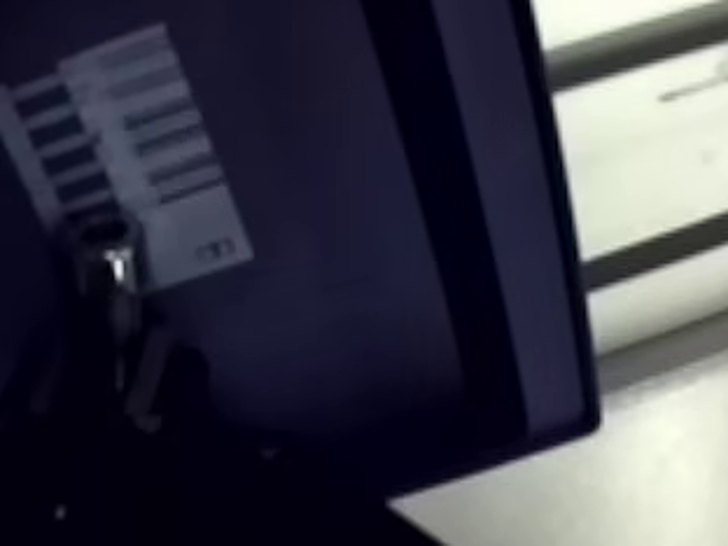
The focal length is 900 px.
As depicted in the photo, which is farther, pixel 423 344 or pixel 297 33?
pixel 423 344

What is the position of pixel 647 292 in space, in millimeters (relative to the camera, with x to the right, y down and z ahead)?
(67, 5, 204)

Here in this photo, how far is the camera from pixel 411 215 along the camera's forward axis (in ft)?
0.573

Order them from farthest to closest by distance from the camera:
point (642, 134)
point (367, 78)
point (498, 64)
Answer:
point (642, 134), point (367, 78), point (498, 64)

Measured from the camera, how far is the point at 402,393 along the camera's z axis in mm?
196

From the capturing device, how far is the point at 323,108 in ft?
0.525

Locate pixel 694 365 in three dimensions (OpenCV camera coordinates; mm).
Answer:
(81, 22, 207)

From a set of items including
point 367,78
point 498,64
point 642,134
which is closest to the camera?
point 498,64

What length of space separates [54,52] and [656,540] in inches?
7.73

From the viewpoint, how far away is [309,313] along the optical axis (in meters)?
0.182

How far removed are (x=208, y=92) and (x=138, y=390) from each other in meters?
0.054

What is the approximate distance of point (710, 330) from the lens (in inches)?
8.25

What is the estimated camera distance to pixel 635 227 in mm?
192

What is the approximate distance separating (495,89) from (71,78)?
0.241ft

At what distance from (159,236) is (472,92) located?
0.218ft

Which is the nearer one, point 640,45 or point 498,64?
point 498,64

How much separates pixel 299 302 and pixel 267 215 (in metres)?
0.020

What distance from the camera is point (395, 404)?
7.76 inches

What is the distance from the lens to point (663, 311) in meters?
0.207

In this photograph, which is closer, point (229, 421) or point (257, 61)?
point (257, 61)

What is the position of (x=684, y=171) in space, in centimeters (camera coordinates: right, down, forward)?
(7.1, -2.2, 18.7)

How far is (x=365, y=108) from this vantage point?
0.529ft

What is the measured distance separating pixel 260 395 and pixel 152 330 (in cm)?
3.2
